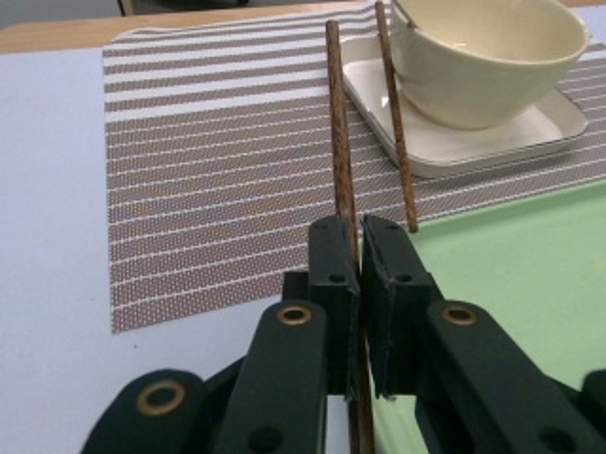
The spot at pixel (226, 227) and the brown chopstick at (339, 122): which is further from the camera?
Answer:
The spot at pixel (226, 227).
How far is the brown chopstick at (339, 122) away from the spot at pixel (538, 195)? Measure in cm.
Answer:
14.2 cm.
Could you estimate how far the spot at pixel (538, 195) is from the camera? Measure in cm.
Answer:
23.1 cm.
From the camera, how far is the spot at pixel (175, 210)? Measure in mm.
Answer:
229 mm.
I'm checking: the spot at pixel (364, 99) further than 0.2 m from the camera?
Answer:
Yes.
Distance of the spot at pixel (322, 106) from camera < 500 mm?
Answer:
Yes.
